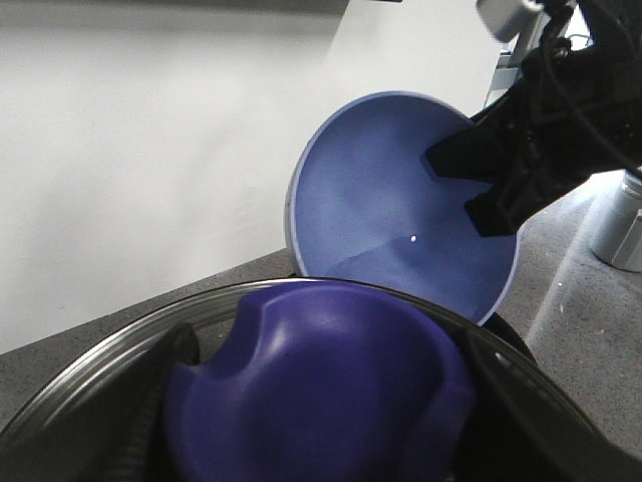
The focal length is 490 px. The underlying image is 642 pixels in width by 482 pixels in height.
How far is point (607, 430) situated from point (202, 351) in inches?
17.35

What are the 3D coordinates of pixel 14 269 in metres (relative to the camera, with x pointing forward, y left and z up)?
(0.386, 0.237, -0.038)

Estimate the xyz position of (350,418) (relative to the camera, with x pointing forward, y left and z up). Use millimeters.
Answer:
(89, -5, -35)

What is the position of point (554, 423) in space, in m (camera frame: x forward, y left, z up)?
(0.078, -0.036, -0.031)

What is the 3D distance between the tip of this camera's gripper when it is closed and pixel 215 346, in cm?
5.6

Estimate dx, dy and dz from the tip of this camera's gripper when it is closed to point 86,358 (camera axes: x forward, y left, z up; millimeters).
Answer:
(23, 65, -6)

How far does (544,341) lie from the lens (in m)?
0.544

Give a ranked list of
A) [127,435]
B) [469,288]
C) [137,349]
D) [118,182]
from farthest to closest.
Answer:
[118,182] → [469,288] → [137,349] → [127,435]

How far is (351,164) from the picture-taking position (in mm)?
311

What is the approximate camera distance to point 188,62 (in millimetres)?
405

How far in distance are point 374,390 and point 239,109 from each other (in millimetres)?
406

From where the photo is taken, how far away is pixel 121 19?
353mm

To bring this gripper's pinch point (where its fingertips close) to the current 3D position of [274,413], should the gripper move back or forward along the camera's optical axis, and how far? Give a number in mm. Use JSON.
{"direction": "back", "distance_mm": 30}

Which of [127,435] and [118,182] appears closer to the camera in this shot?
[127,435]

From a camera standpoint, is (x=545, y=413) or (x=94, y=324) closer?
(x=545, y=413)

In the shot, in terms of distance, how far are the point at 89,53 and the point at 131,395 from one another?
0.333 m

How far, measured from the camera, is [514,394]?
0.085 m

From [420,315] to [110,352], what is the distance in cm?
9.4

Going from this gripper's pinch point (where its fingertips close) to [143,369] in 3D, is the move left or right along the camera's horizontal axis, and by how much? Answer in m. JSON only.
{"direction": "left", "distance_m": 0.031}

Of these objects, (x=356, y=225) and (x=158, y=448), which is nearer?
(x=158, y=448)

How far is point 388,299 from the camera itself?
104mm

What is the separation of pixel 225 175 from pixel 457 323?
371 millimetres

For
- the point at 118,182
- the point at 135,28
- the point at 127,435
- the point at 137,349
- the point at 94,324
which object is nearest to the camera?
the point at 127,435

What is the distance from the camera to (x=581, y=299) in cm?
63.1

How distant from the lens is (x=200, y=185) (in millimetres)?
476

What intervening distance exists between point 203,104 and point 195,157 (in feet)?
0.161

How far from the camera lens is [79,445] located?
0.213 ft
